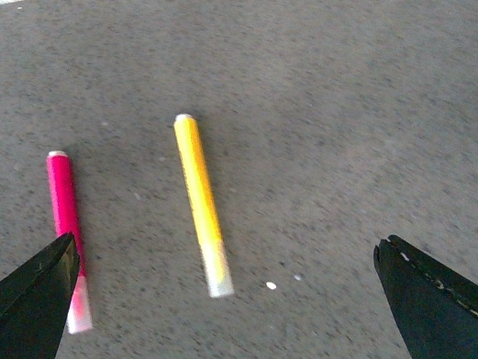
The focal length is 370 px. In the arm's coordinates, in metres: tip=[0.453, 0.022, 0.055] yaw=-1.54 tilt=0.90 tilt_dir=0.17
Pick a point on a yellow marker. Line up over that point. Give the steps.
Yellow marker: at (218, 275)
Where the gripper would land: (242, 279)
Offset right in the image ≈ -0.015 m
Offset up in the image ≈ 0.002 m
Image right, in the arm's axes = (cos(yaw), sin(yaw)) = (cos(-1.54), sin(-1.54)) = (0.031, -1.000)
Image up, in the arm's axes = (-sin(yaw), cos(yaw)) = (1.000, 0.031)
Move = offset right × image right + offset up × image up = -0.015 × (0.031, -1.000) + 0.002 × (1.000, 0.031) = (0.002, 0.015) m
Target = tip + move = (0.453, 0.022) + (0.002, 0.015) = (0.455, 0.037) m
Length of the move = √(0.002² + 0.015²) = 0.015 m
Already lined up (within 0.02 m)? 0.015 < 0.02, so yes
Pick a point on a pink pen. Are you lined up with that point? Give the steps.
Pink pen: at (57, 161)
Where the gripper would land: (242, 279)
Offset right in the image ≈ -0.138 m
Offset up in the image ≈ 0.086 m
Image right, in the arm's axes = (cos(yaw), sin(yaw)) = (cos(-1.54), sin(-1.54)) = (0.031, -1.000)
Image up, in the arm's axes = (-sin(yaw), cos(yaw)) = (1.000, 0.031)
Move = offset right × image right + offset up × image up = -0.138 × (0.031, -1.000) + 0.086 × (1.000, 0.031) = (0.082, 0.141) m
Target = tip + move = (0.453, 0.022) + (0.082, 0.141) = (0.535, 0.163) m
Length of the move = √(0.082² + 0.141²) = 0.163 m
Lined up (within 0.02 m)? 0.163 ≥ 0.02, so no
